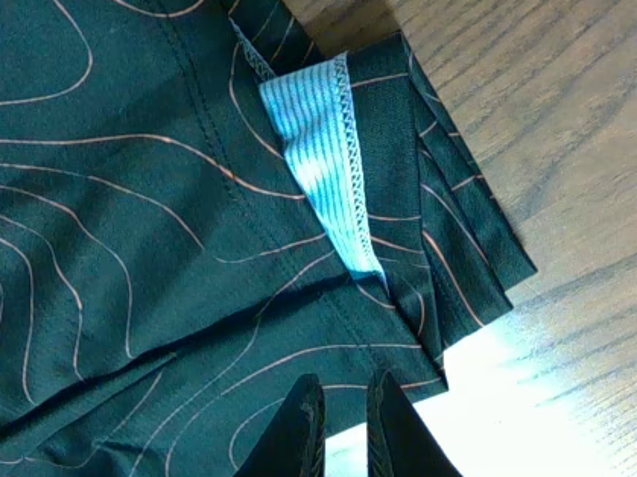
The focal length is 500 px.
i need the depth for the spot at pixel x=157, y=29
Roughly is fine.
I'd say 14 cm.
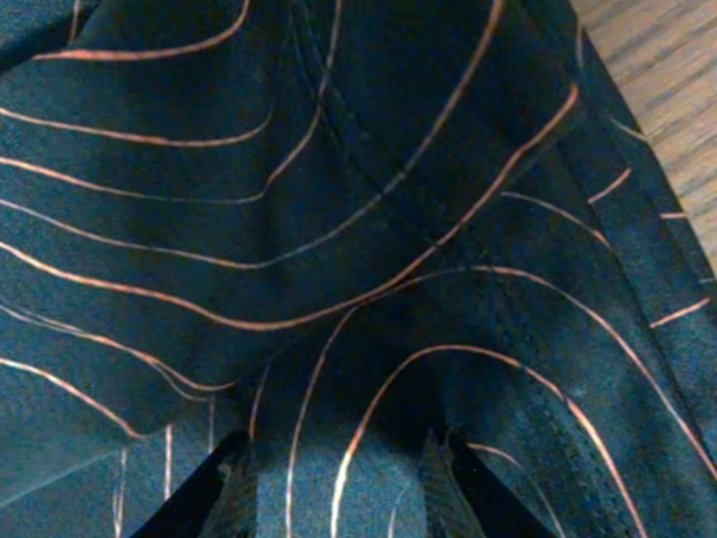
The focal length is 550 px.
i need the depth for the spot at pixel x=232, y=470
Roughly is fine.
I'd say 8 cm.
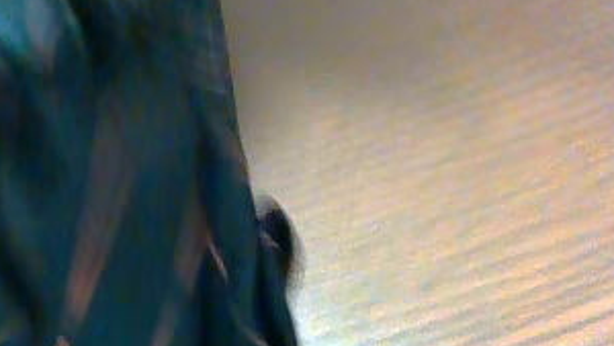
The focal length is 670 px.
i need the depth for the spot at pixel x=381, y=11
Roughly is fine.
I'd say 20 cm.
